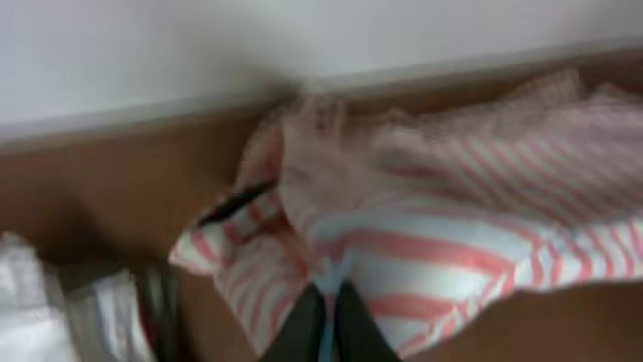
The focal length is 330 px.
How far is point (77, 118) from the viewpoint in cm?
42.8

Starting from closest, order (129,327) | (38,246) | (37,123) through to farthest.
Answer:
(129,327)
(37,123)
(38,246)

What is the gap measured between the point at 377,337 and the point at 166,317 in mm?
453

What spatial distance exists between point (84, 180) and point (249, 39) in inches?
13.70

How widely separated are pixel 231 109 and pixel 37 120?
243 mm

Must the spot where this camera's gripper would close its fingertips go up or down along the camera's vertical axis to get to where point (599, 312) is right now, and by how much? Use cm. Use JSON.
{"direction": "down", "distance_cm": 16.8}

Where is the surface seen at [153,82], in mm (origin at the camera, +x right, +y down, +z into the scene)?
(-217, -126, 411)

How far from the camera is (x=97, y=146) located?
0.514 metres

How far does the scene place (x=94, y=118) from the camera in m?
0.436

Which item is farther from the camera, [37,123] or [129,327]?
[37,123]

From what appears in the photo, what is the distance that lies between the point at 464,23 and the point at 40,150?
64.6cm

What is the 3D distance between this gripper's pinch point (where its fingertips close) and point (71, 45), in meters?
0.404

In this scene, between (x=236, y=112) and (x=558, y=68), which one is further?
(x=558, y=68)

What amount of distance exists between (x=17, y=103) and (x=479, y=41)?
0.629 meters

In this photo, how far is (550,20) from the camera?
49.9cm

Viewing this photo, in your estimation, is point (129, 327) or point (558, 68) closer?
point (129, 327)

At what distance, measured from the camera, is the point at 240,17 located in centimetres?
36.5

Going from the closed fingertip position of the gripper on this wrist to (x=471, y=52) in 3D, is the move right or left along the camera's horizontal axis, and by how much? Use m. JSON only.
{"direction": "right", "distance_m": 0.238}

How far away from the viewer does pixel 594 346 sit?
480 mm

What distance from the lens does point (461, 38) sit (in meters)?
0.486

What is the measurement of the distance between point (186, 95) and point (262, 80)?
0.347 ft

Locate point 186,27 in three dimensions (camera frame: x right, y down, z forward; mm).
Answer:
(-152, -170, 358)

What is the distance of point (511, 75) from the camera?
0.586 metres

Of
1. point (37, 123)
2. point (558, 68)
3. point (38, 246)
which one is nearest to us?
point (37, 123)

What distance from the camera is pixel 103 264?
461 mm

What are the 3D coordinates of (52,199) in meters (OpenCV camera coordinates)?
(-0.417, 0.027, 0.496)

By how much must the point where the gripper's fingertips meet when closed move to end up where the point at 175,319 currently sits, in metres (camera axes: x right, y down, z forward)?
(-0.201, 0.153, 0.344)
